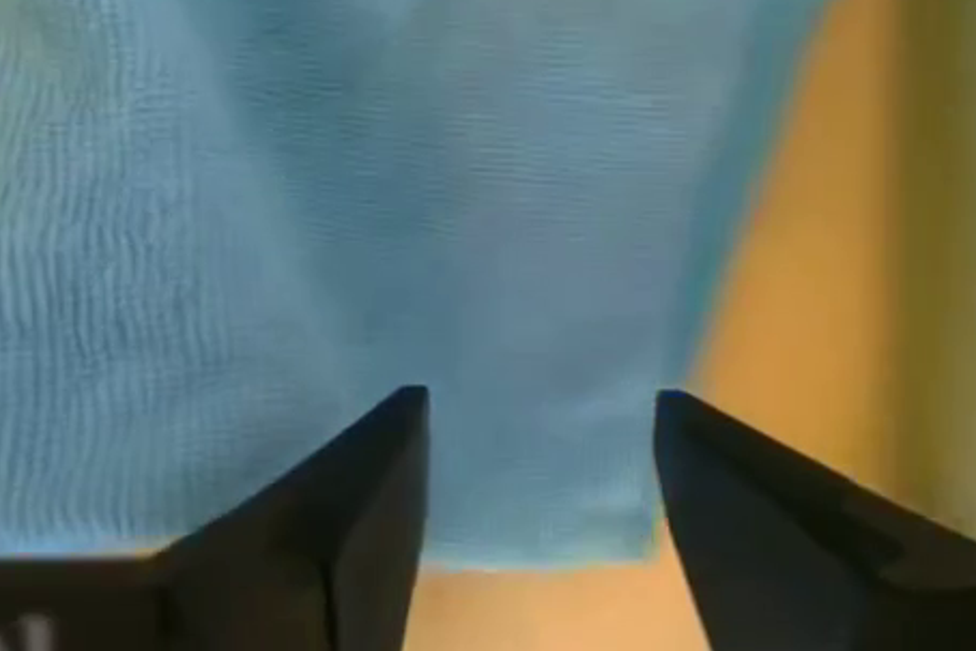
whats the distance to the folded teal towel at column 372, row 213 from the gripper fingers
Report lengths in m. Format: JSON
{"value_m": 0.062}

